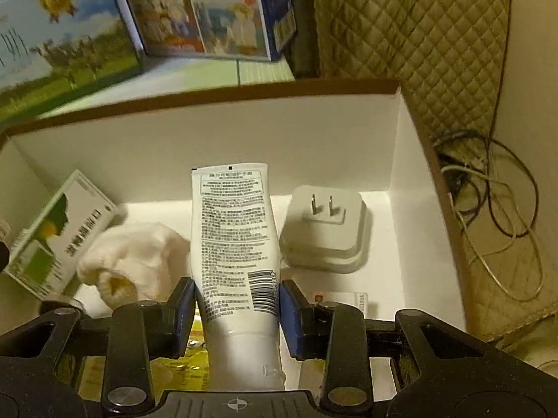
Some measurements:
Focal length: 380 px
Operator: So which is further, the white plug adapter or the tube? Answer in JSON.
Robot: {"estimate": "white plug adapter"}
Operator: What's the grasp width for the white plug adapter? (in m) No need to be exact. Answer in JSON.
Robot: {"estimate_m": 0.06}
